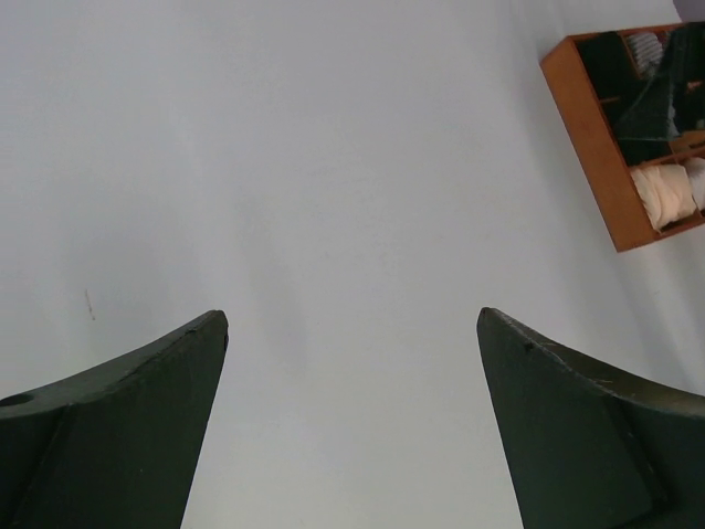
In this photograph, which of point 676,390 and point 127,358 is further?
point 127,358

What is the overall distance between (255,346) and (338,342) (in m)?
0.074

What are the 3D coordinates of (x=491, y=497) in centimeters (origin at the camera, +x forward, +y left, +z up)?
(40.1, -13.0, -21.9)

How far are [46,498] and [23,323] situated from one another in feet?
1.077

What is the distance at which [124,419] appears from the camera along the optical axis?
8.4 cm

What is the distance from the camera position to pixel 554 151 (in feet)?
1.696

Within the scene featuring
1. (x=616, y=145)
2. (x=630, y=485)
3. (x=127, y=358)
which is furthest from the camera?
(x=616, y=145)

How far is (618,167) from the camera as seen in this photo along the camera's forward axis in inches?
19.09

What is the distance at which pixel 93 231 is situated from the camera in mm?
352

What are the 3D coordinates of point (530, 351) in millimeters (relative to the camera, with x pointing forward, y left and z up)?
(105, -44, -21)

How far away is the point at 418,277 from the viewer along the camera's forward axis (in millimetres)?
429

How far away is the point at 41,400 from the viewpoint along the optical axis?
7.4 centimetres

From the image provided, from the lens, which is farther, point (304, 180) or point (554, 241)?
point (554, 241)

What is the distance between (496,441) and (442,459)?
0.061 metres

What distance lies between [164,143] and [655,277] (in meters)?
0.574

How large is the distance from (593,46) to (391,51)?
0.812 feet

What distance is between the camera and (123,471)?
0.084 meters

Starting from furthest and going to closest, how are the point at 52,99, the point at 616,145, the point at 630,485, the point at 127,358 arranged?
the point at 616,145
the point at 52,99
the point at 127,358
the point at 630,485

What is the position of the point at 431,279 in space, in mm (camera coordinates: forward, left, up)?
(433, -79, -15)

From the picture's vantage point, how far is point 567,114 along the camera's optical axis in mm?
524

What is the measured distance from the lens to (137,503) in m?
0.089

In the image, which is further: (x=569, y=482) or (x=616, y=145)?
(x=616, y=145)

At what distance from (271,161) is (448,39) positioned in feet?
0.889
